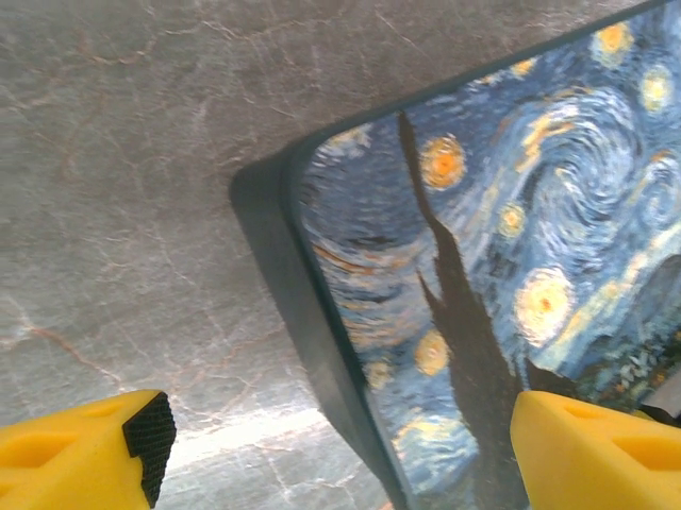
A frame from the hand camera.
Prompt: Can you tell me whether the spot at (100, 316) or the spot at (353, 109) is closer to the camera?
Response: spot at (100, 316)

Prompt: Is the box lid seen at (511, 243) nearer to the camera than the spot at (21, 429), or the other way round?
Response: spot at (21, 429)

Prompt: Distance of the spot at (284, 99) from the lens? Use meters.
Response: 0.157

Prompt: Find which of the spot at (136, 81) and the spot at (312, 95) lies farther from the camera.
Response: spot at (312, 95)

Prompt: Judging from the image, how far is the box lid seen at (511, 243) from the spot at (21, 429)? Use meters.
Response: 0.113

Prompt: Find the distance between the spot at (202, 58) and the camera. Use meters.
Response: 0.144

